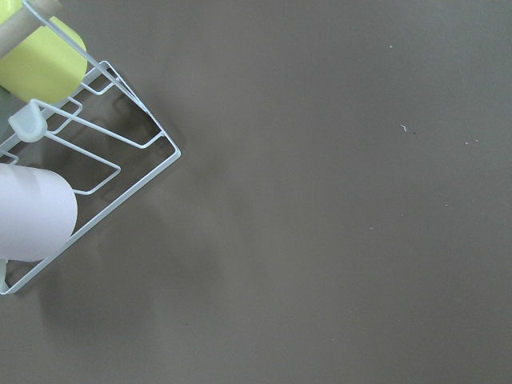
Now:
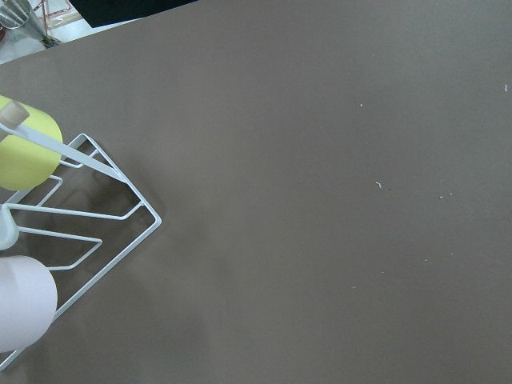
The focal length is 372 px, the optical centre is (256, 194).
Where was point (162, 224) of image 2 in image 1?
[181, 156]
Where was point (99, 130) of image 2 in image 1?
[121, 60]
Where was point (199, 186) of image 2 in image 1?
[220, 120]
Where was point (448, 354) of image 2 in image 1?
[462, 298]
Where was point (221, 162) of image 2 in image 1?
[244, 98]
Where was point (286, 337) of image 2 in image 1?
[301, 273]
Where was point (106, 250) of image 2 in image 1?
[124, 179]
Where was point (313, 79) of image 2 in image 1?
[343, 18]
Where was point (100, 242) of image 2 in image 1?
[118, 169]
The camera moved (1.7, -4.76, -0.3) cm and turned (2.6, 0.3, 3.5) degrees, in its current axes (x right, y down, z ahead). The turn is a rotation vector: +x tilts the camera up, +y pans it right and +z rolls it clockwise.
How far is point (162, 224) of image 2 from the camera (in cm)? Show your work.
In image 1: (181, 156)
Lens distortion: small
With the camera's turn undone = (181, 156) rotated by (-2.6, -0.3, -3.5) degrees = (178, 178)
Disparity in y = 178 − 224 = -46 px
Pixels from centre = 178 − 194 = -16 px
Depth = (focal length × move down − pixels from centre × move ahead) ÷ disparity = (372 × (-4.76) − (-16) × (-0.3)) ÷ (-46) = (-1770.72 − 4.8) ÷ (-46) = -1775.52 ÷ (-46) = 38.6 cm
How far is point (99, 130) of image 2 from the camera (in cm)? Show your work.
In image 1: (121, 60)
Lens distortion: small
With the camera's turn undone = (121, 60) rotated by (-2.6, -0.3, -3.5) degrees = (113, 87)
Disparity in y = 87 − 130 = -43 px
Pixels from centre = 87 − 194 = -107 px
Depth = (focal length × move down − pixels from centre × move ahead) ÷ disparity = (372 × (-4.76) − (-107) × (-0.3)) ÷ (-43) = (-1770.72 − 32.1) ÷ (-43) = -1802.82 ÷ (-43) = 41.9 cm
